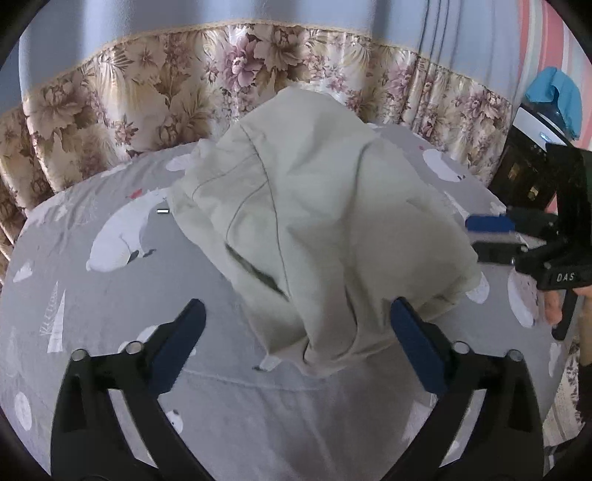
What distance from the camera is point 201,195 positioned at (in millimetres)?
155

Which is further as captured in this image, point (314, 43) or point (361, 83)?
point (361, 83)

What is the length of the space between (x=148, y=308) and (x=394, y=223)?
0.719 ft

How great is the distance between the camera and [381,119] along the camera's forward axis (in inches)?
23.30

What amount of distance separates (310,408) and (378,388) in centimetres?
5.6

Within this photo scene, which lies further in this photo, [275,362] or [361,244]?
[275,362]

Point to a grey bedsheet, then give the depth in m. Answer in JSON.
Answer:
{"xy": [110, 296], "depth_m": 0.175}

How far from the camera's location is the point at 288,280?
121mm

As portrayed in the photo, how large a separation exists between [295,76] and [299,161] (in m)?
0.46

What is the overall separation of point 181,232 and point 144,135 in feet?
0.89

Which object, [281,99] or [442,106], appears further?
[442,106]

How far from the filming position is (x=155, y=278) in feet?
0.65

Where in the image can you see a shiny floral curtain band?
(155, 85)

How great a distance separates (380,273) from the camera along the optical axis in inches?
4.93

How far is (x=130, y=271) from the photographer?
0.651 ft

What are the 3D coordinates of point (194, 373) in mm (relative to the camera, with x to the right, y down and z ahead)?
(-81, 108, 145)

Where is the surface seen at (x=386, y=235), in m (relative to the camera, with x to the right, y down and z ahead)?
(0.055, -0.002, 0.134)

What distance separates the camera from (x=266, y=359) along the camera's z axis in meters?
0.16

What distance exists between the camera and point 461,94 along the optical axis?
21.90 inches

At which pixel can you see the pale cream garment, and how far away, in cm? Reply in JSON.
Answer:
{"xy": [315, 221], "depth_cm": 13.8}
